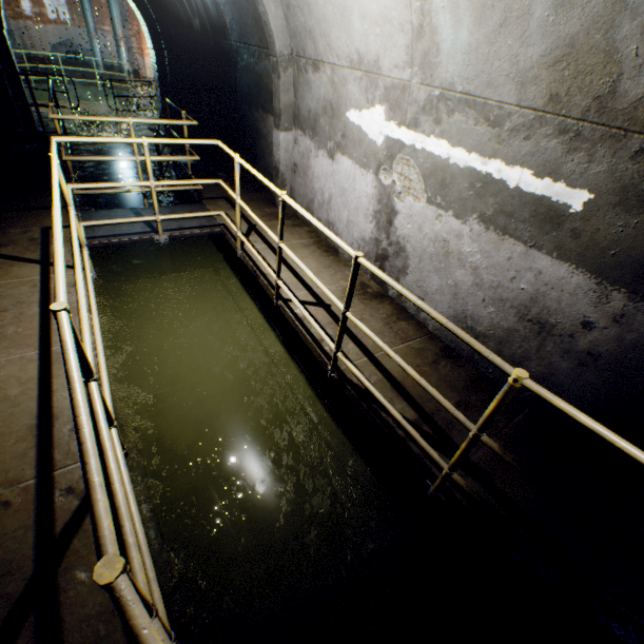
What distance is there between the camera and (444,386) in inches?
129

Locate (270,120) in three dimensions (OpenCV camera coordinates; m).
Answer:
(-0.92, -3.59, 5.98)

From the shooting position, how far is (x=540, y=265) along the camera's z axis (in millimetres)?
2740

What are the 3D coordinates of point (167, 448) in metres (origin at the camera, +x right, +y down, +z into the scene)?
(-1.57, 1.28, 3.46)

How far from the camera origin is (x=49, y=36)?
58.6 ft

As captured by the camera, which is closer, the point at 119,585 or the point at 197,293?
the point at 119,585

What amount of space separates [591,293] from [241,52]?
6885 millimetres

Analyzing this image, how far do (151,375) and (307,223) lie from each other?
3.39m

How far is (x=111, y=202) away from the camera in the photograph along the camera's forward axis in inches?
302

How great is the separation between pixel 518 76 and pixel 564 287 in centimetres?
159

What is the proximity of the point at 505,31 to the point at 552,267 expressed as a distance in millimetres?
1713

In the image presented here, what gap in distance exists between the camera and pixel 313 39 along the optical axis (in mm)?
4173

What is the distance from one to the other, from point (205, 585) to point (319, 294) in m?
2.98

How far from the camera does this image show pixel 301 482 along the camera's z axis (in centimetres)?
337

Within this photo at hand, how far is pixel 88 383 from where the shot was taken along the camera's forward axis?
75.4 inches

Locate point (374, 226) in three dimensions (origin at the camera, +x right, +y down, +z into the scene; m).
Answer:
(0.68, -1.23, 4.31)

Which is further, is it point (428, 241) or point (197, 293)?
point (197, 293)

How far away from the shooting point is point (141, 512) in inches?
113

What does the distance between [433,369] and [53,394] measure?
10.9ft

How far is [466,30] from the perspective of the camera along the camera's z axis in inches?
98.7

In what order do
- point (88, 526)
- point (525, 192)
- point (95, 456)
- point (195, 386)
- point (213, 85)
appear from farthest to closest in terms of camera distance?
point (213, 85) > point (195, 386) > point (525, 192) > point (88, 526) > point (95, 456)

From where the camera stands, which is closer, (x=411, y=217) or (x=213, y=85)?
(x=411, y=217)

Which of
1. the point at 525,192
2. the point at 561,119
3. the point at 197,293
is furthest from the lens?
the point at 197,293
